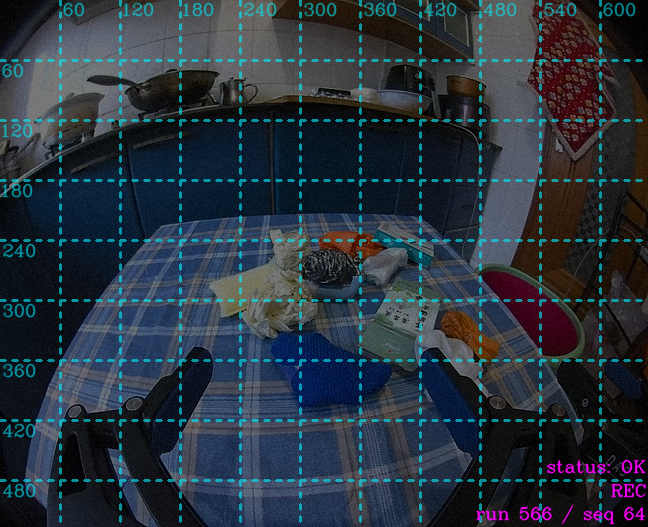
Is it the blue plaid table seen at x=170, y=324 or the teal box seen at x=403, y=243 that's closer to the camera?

the blue plaid table

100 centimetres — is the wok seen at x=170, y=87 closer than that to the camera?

yes

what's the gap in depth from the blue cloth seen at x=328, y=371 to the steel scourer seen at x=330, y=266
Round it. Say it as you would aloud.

eleven centimetres

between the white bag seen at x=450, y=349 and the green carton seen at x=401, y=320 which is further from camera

the green carton

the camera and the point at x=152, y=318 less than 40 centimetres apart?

yes

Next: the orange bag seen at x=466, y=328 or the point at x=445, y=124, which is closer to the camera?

the orange bag seen at x=466, y=328

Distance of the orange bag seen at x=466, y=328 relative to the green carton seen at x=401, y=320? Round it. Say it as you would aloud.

six centimetres

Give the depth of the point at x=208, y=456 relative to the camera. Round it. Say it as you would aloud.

thirteen centimetres

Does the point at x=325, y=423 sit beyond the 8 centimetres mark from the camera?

yes

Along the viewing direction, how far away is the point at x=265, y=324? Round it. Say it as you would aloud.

twenty-one centimetres

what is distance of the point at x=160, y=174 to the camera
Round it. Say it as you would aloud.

forty-nine centimetres

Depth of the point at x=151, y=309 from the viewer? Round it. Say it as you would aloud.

twenty-five centimetres

